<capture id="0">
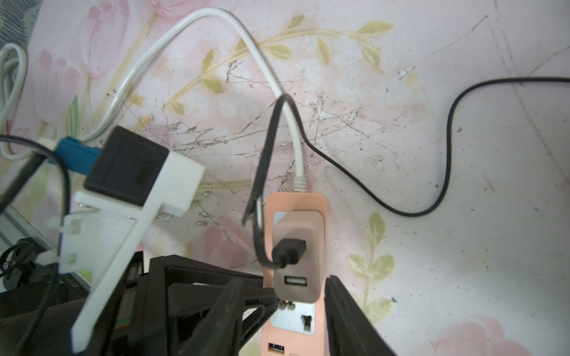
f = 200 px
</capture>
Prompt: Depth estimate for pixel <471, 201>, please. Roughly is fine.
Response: 153 mm

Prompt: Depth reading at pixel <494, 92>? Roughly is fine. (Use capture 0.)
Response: 152 mm

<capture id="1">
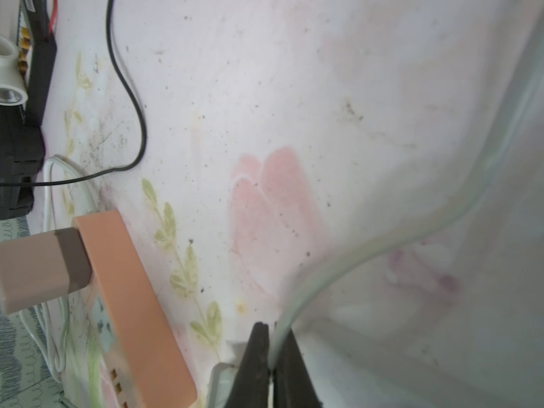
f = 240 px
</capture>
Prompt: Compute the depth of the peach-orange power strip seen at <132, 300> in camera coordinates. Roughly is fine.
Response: 174 mm

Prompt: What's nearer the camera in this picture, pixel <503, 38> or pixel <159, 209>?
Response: pixel <503, 38>

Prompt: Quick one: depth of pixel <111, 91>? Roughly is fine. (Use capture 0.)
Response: 257 mm

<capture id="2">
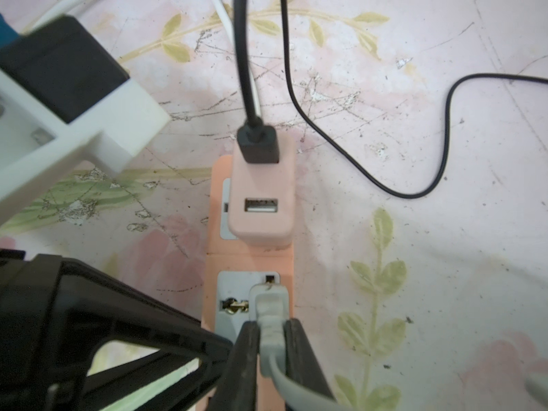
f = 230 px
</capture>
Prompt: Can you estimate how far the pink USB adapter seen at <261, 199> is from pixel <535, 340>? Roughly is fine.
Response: 186 mm

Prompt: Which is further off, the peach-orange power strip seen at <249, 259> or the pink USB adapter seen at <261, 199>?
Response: the peach-orange power strip

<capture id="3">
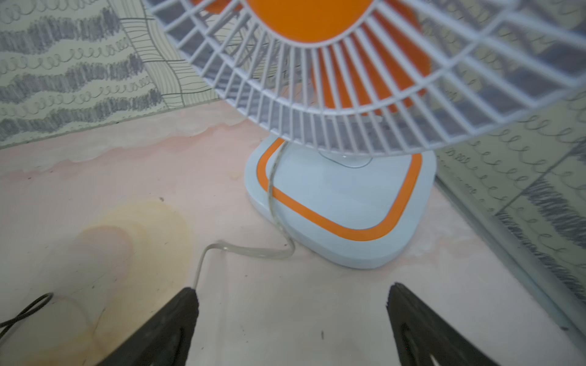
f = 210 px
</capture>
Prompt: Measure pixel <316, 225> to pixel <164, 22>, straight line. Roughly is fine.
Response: 168 mm

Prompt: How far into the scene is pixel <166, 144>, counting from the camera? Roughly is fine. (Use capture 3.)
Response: 312 mm

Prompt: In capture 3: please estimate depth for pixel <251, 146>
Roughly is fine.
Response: 294 mm

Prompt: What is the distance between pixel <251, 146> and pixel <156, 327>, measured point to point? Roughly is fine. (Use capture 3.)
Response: 241 mm

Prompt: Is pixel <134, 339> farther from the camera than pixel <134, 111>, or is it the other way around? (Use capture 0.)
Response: pixel <134, 111>

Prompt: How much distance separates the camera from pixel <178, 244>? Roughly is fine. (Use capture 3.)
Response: 210 mm

